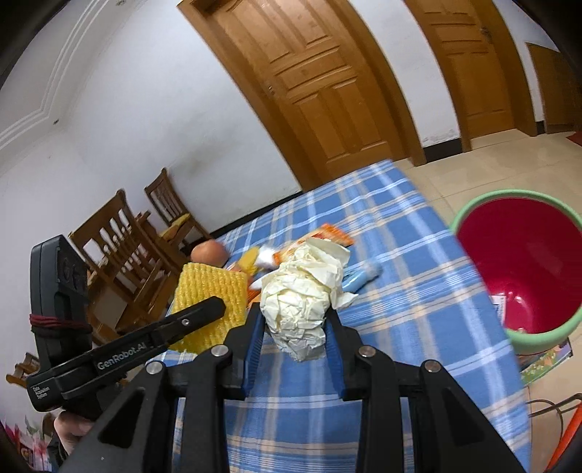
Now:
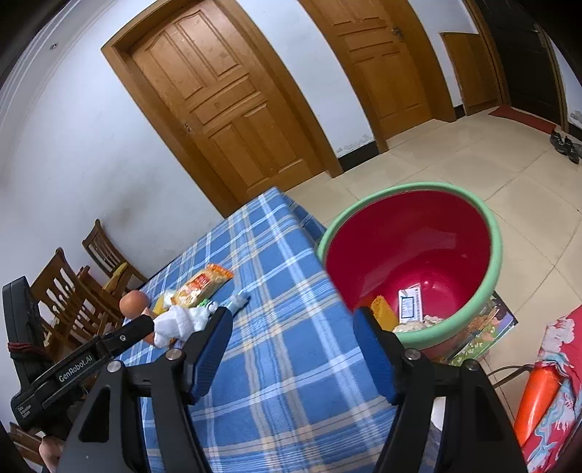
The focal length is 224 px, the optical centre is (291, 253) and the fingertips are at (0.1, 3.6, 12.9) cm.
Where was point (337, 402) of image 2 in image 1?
[483, 396]
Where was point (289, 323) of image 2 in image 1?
[434, 306]
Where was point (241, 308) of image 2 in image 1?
[370, 281]
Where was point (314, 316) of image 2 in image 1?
[462, 302]
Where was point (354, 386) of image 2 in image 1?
[499, 381]
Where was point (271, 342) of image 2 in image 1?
[414, 324]
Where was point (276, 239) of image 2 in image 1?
[406, 212]
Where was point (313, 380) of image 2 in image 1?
[462, 372]
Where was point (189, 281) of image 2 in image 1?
[300, 239]
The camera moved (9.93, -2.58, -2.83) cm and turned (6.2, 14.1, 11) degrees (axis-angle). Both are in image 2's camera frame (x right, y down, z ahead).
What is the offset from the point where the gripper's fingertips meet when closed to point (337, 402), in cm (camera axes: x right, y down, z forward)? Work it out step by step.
Match in image 1: (483, 396)
Lens distortion: too large to triangulate
Depth ≈ 14.4 cm
Right of the camera ≈ 3.6 cm
Down from the camera ≈ 11.7 cm
From the fingertips = (right, down, depth) − fingertips = (3.6, 11.7, 14.4) − (0.1, 3.6, 12.9) = (3.5, 8.1, 1.5) cm
Between the fingers? no
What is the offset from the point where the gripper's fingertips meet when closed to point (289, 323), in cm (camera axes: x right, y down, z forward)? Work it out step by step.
Match in image 1: (434, 306)
Lens distortion: too large to triangulate
Depth ≈ 22.4 cm
Right of the camera ≈ -0.2 cm
Down from the camera ≈ 7.2 cm
From the fingertips = (right, down, depth) − fingertips = (-0.2, 7.2, 22.4) − (0.1, 3.6, 12.9) = (-0.3, 3.6, 9.5) cm
Between the fingers? no
